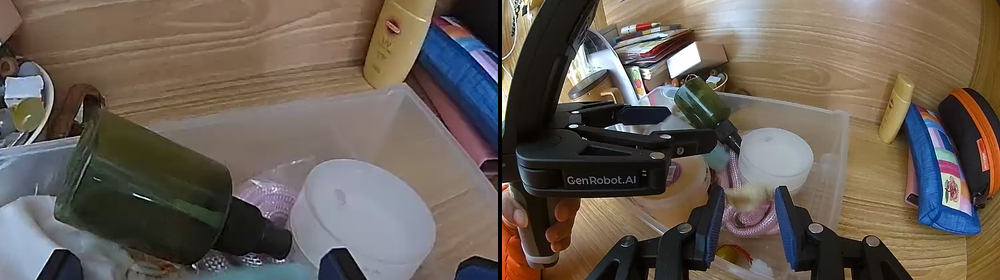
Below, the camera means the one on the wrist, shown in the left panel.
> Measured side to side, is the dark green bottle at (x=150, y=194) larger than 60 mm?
no
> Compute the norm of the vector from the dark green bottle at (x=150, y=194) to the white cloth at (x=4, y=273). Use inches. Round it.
2 in
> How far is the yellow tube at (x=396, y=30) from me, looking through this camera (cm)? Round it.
28 cm
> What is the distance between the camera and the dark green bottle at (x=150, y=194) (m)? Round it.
0.13 m
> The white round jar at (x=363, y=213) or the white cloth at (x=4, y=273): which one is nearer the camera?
the white cloth
